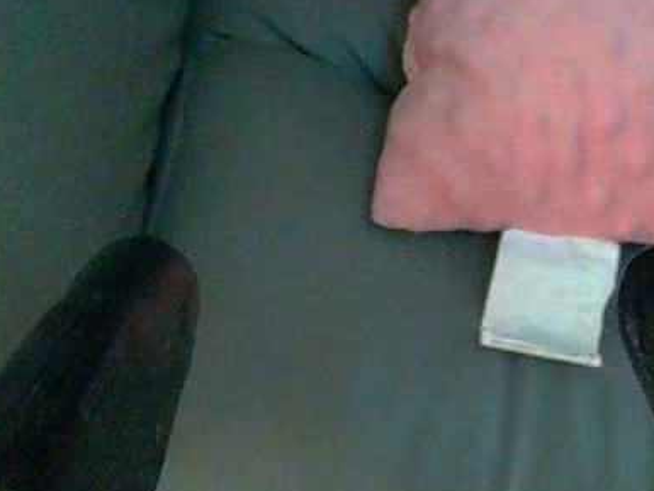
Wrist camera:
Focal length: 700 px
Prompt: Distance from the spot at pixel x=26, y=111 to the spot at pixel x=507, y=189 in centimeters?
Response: I'd say 16.5cm.

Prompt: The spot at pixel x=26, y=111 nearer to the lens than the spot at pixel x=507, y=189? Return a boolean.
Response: true

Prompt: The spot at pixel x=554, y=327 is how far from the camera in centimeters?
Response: Estimated at 25.5cm.

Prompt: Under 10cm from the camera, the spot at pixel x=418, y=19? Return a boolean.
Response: false

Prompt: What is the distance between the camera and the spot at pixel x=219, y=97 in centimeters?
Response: About 29.6cm from the camera.

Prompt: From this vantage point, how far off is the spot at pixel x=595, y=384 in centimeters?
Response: 25.7cm from the camera.

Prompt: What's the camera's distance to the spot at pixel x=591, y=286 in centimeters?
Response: I'd estimate 25.5cm.

